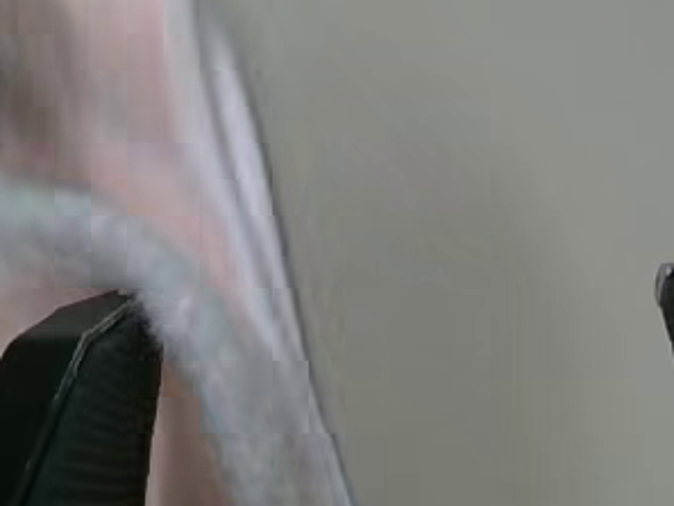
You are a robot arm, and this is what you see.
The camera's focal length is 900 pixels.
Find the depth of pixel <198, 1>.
10.9 inches

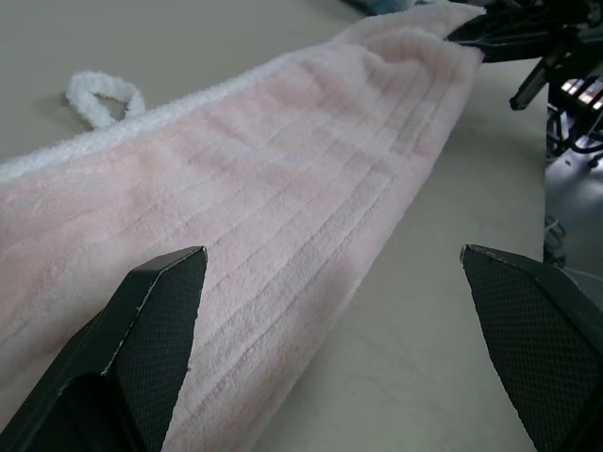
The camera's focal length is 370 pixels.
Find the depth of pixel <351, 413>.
4.7 inches

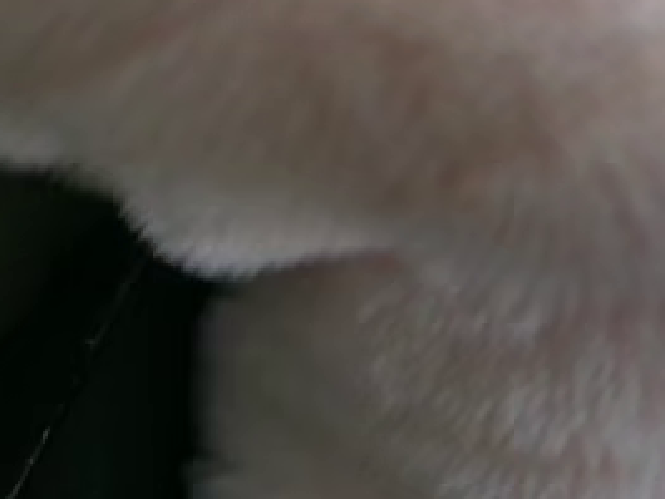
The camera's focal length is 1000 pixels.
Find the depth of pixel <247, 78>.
2.1 inches

